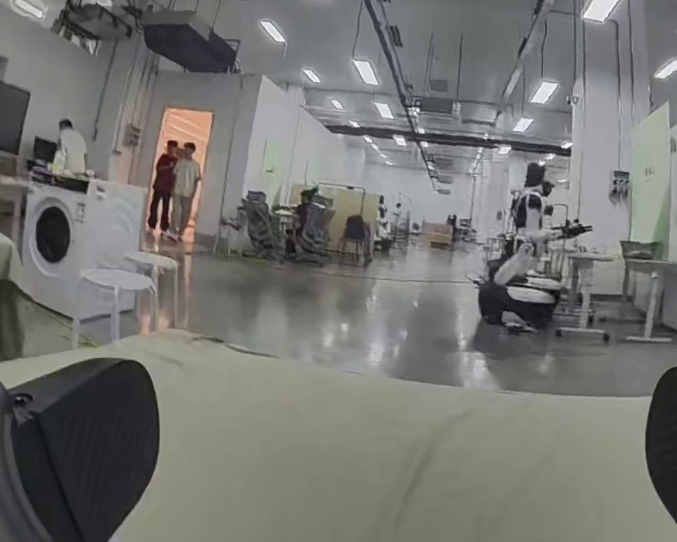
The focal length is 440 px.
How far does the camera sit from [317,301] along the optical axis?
15.097ft

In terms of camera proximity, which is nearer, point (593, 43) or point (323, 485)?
point (323, 485)

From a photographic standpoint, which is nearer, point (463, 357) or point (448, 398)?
point (448, 398)

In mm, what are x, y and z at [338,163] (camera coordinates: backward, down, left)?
(-8046, -1992, 24)

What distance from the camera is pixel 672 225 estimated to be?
121.03 inches

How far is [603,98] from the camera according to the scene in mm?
5233

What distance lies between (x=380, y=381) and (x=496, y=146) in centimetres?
694.3

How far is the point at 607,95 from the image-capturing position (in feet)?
17.096

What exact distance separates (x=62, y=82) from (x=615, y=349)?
8.018 m

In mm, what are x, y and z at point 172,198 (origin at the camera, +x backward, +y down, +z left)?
(-7091, -1087, 2814)

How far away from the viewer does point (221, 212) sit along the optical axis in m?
7.086

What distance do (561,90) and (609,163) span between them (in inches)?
74.53

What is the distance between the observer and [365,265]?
7.151 meters

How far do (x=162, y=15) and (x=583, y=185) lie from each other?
678.9cm

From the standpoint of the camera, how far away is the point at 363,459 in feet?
2.332

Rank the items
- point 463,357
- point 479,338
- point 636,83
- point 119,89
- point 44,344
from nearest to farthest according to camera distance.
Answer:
point 44,344, point 463,357, point 479,338, point 636,83, point 119,89

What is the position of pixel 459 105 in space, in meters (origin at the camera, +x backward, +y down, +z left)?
(-7.540, -3.050, -2.244)

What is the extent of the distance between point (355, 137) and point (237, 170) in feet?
7.714

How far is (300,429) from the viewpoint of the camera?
0.797 metres

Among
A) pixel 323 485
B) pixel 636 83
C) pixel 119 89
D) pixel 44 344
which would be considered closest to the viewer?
pixel 323 485

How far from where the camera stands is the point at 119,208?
262.1 cm

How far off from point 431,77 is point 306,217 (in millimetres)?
3697
